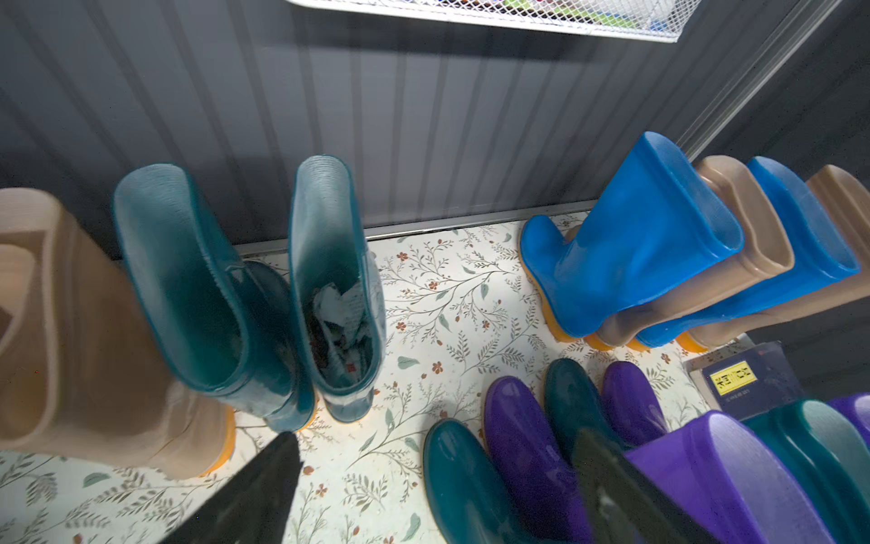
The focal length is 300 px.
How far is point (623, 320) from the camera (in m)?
0.44
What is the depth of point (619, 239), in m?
0.38
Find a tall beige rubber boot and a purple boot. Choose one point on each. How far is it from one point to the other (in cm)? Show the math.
Tall beige rubber boot: at (95, 401), depth ≈ 16.0 cm
Purple boot: at (539, 477), depth ≈ 32.9 cm
Offset in the image plane ≈ 32.6 cm
Depth offset = 32.9 - 16.0 = 16.9 cm
Straight-line distance = sqrt(offset in the image plane^2 + depth offset^2) = sqrt(32.6^2 + 16.9^2) = 36.7 cm
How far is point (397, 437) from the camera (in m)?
0.39
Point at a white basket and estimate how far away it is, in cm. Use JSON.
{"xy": [641, 19], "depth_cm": 29.6}
